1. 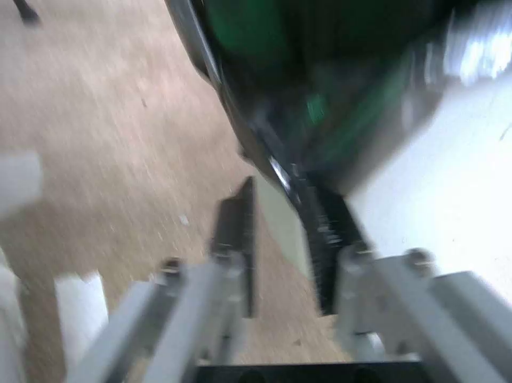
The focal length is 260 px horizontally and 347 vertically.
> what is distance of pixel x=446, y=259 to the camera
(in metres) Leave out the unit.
0.472
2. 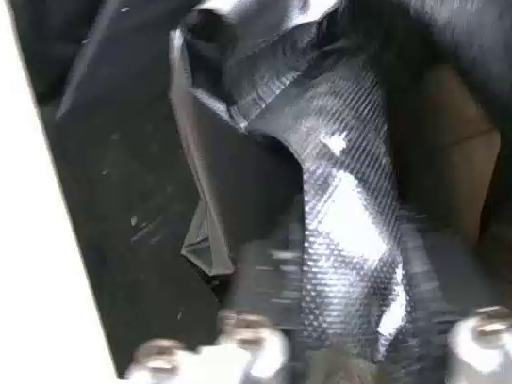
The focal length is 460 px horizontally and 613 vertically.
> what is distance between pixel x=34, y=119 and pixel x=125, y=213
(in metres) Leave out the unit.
0.067
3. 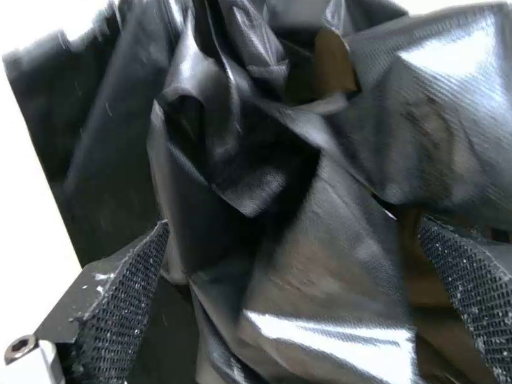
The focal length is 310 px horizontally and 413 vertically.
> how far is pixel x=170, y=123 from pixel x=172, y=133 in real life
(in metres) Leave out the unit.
0.003
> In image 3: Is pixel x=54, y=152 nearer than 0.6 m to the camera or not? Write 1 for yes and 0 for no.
1
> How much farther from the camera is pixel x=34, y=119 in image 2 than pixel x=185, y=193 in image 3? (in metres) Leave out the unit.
0.151
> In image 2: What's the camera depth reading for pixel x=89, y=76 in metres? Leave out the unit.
0.282
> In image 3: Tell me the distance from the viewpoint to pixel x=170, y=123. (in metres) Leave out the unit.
0.135
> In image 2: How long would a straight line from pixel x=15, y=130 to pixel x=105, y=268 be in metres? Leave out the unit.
0.082
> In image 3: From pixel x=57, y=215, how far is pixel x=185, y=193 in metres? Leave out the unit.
0.186
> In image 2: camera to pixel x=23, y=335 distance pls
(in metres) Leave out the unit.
0.308
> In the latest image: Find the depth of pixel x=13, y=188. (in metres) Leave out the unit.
0.258
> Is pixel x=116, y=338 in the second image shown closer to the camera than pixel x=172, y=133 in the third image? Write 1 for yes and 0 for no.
0
